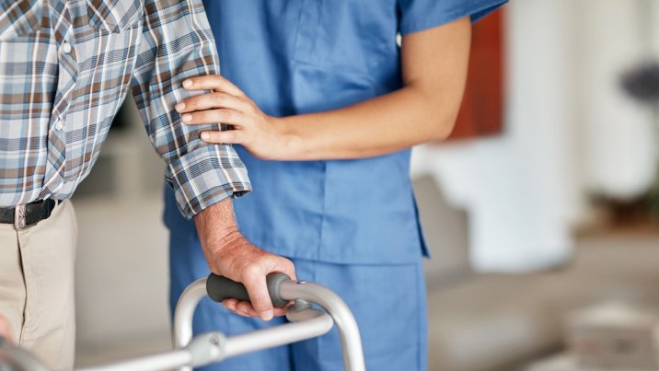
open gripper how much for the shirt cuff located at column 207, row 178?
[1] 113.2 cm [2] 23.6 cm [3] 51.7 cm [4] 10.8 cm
4
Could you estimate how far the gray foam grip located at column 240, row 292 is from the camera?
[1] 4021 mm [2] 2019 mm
2
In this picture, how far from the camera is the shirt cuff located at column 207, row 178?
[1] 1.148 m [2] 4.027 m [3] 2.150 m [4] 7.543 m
3
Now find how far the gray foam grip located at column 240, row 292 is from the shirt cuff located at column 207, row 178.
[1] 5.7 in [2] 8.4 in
2
